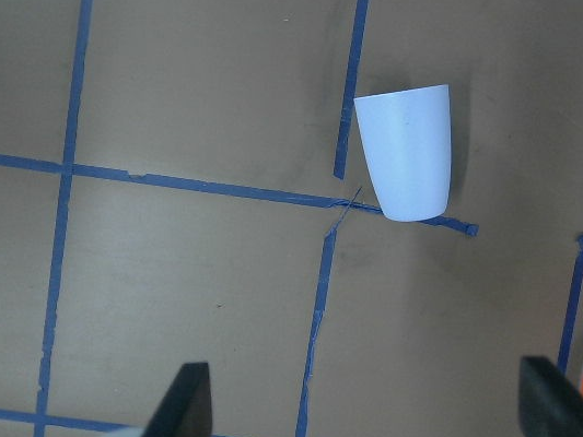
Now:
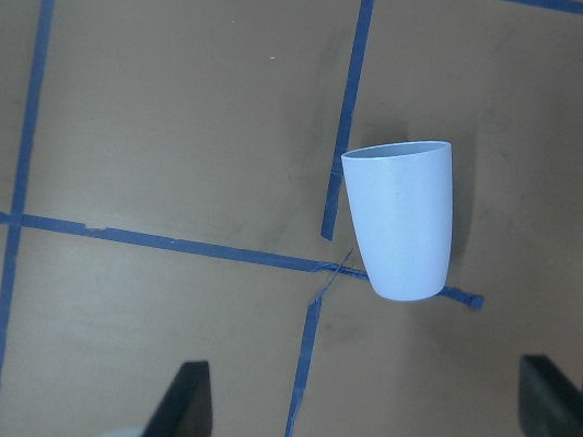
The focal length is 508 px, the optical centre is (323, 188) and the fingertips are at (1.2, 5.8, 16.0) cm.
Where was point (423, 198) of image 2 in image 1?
[425, 129]
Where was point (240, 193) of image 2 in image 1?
[261, 140]
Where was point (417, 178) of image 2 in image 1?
[422, 109]
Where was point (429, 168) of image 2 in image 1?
[432, 101]
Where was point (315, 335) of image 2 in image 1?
[331, 264]
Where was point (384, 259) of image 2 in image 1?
[394, 185]
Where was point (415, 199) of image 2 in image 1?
[417, 130]
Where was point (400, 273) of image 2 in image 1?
[409, 196]
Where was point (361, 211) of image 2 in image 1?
[373, 143]
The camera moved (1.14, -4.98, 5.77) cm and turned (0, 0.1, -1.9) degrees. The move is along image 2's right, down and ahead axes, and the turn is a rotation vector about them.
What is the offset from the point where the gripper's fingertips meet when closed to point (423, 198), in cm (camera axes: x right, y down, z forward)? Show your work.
In image 1: (425, 129)
Lens distortion: small
Without the rotation = (425, 129) rotated by (0, -0.1, 1.9) degrees = (426, 132)
Shift in y = 132 - 198 = -66 px
Pixels from centre = 132 - 188 = -56 px
Depth = (focal length · move down - pixels from centre · move ahead) / shift = (508 · (-4.98) - (-56) · 5.77) / (-66) = (-2529.84 - (-323.12)) / (-66) = -2206.72 / (-66) = 33.4 cm
Right of the camera = (x - centre x) · depth / focal length = (423 - 323) · 33.4 / 508 = 6.6 cm
Down from the camera = (y - centre y) · depth / focal length = (198 - 188) · 33.4 / 508 = 0.7 cm
Offset = (right, down, depth) - fingertips = (6.6, 0.7, 33.4) - (1.2, 5.8, 16.0) = (5.4, -5.1, 17.4) cm
Between the fingers? no
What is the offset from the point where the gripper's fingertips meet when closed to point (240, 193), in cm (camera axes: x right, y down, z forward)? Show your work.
In image 1: (261, 140)
Lens distortion: small
Without the rotation = (261, 140) rotated by (0, -0.1, 1.9) degrees = (262, 138)
Shift in y = 138 - 193 = -55 px
Pixels from centre = 138 - 188 = -50 px
Depth = (focal length · move down - pixels from centre · move ahead) / shift = (508 · (-4.98) - (-50) · 5.77) / (-55) = (-2529.84 - (-288.5)) / (-55) = -2241.34 / (-55) = 40.8 cm
Right of the camera = (x - centre x) · depth / focal length = (240 - 323) · 40.8 / 508 = -6.7 cm
Down from the camera = (y - centre y) · depth / focal length = (193 - 188) · 40.8 / 508 = 0.4 cm
Offset = (right, down, depth) - fingertips = (-6.7, 0.4, 40.8) - (1.2, 5.8, 16.0) = (-7.9, -5.4, 24.8) cm
Between the fingers? no
